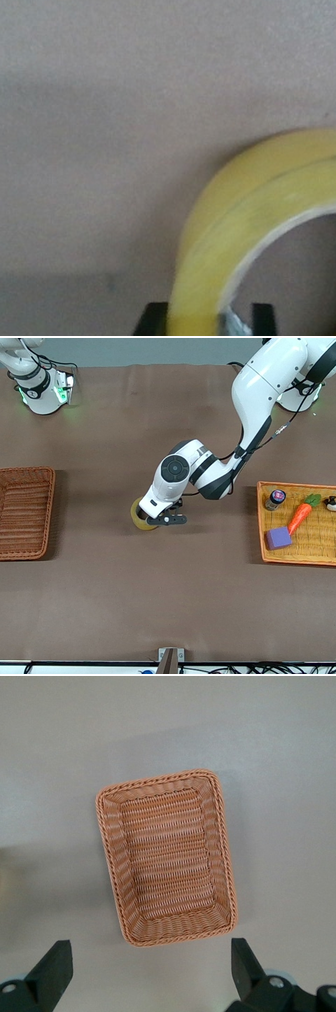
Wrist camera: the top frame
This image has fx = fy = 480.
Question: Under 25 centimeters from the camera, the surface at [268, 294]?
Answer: yes

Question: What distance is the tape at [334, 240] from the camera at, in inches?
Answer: 7.0 inches

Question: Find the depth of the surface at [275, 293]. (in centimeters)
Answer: 18.4 centimeters

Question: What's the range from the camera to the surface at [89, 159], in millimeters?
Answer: 180 millimeters

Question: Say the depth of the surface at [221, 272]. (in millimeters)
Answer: 137 millimeters

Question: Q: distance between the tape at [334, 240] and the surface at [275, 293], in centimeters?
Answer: 3.1 centimeters

